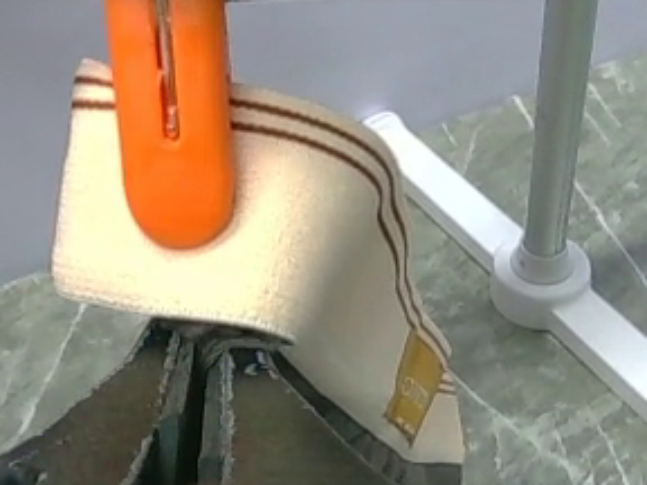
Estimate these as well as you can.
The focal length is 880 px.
Seen from the camera, the point at (237, 236) lies at a depth of 118 mm.
The point at (295, 281) has a depth from the camera of 121 mm.
The camera sees the point at (266, 308) at a depth of 119 mm.
The z-distance from the camera to the point at (511, 129) is 688 mm.
The camera sees the point at (329, 234) at a depth of 124 mm.
The depth of the point at (374, 302) is 145 mm.
Measured in 3D, the distance from the point at (95, 353) to the point at (266, 308) is 446 mm.
